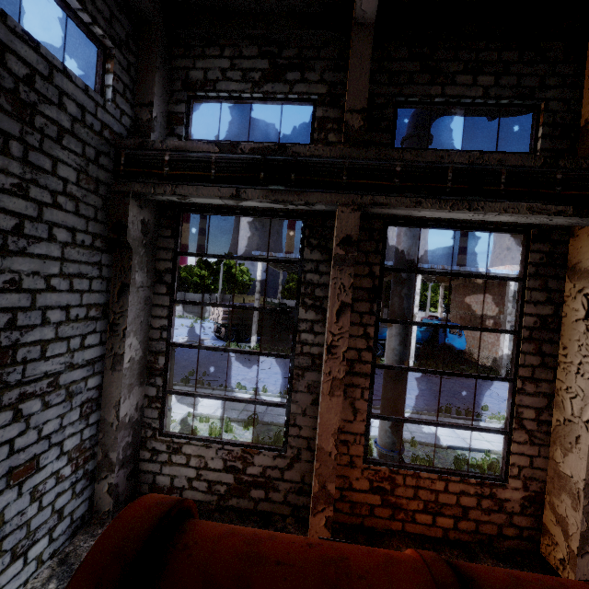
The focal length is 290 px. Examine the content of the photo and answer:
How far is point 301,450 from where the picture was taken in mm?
6297

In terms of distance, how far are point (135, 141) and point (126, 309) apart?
3222 millimetres

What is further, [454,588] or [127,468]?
[127,468]

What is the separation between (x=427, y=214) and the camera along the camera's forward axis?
545cm

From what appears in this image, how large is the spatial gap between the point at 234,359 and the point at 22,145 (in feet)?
61.3

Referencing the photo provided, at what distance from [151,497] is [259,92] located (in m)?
7.42

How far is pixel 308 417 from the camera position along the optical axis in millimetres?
6281

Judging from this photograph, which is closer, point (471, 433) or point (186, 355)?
point (471, 433)

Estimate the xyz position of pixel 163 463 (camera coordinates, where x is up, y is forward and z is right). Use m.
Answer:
(-3.77, 6.58, -2.93)

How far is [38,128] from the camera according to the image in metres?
4.14

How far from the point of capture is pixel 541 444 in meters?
5.86

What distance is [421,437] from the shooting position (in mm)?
11555

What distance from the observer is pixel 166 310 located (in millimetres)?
6562

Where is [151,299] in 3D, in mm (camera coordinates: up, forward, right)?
(-113, 6562, -3189)

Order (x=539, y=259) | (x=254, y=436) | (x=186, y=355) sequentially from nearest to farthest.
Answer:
(x=539, y=259)
(x=254, y=436)
(x=186, y=355)

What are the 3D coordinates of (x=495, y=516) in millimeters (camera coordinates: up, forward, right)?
(-4487, 5945, 4060)

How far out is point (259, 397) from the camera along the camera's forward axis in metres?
14.4

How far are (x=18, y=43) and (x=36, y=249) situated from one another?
264 cm

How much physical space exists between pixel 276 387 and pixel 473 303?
23.8 m

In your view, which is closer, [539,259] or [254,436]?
[539,259]

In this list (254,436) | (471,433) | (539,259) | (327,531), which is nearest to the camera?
(327,531)

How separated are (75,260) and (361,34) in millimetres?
6690

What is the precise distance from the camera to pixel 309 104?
6.42m
